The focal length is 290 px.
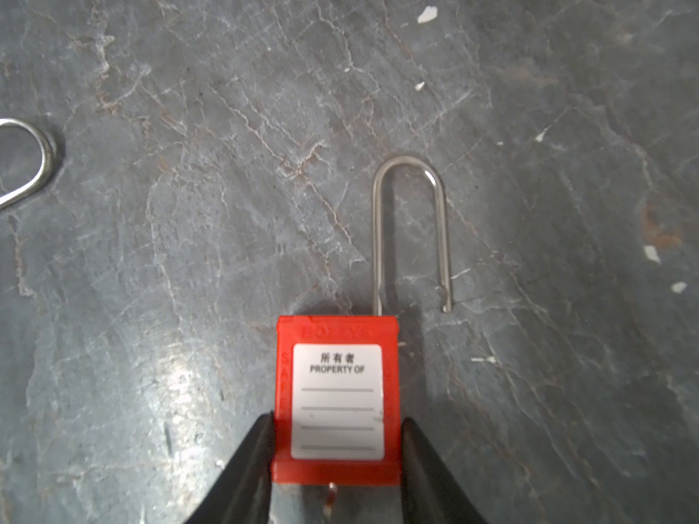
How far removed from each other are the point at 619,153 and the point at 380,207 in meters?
0.099

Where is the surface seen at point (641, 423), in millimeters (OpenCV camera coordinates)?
(102, 53, 109)

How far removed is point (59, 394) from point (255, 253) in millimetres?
89

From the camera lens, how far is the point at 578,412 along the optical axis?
10.9 centimetres

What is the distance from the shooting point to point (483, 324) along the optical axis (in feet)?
0.372

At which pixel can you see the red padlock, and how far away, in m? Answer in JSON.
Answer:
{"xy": [338, 389], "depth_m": 0.089}

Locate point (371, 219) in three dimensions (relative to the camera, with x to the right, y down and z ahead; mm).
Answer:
(8, -16, 119)

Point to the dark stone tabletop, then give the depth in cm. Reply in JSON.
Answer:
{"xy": [118, 317], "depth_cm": 11.2}

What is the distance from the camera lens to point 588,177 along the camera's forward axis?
0.123m

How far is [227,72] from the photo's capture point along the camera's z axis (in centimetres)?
12.9

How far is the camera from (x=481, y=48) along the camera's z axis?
5.20 inches

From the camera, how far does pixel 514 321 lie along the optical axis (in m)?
0.114

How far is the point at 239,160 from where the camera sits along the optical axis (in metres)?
0.123

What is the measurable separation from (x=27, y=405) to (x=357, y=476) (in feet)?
0.416

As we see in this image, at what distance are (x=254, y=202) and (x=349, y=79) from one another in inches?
2.58

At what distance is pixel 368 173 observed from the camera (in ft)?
0.402
